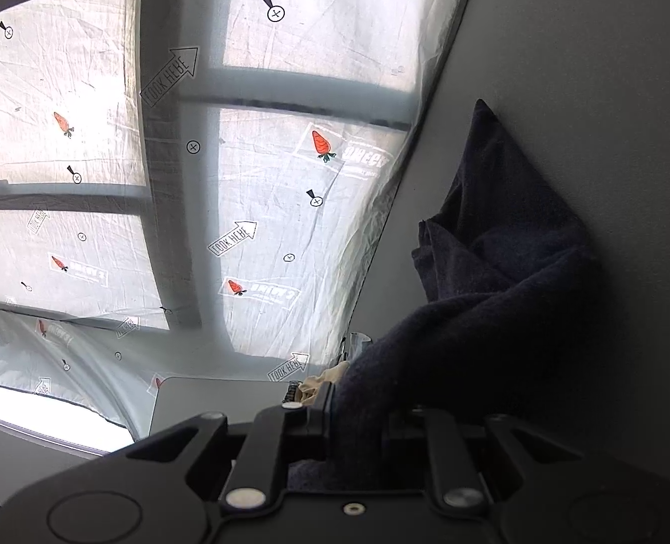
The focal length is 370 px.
Operator: How far is it from the point at x=447, y=477 over to the point at x=183, y=34? Report lengths in cm.
Robot: roughly 66.7 cm
Operator: How far is it from the point at x=230, y=213 over to the point at x=43, y=241? Report lengths in cm.
Robot: roughly 61.7 cm
Operator: How far is it from the point at x=569, y=350 over to the point at x=465, y=164? Report lengths in cm.
Robot: roughly 23.5 cm
Operator: Does the point at x=183, y=34 appear closer to the camera than the point at x=43, y=241 in this picture?
Robot: yes
Operator: From where this photo was taken, how far away is the point at x=619, y=347? Report lengths in cm.
Robot: I'd estimate 18.5 cm.
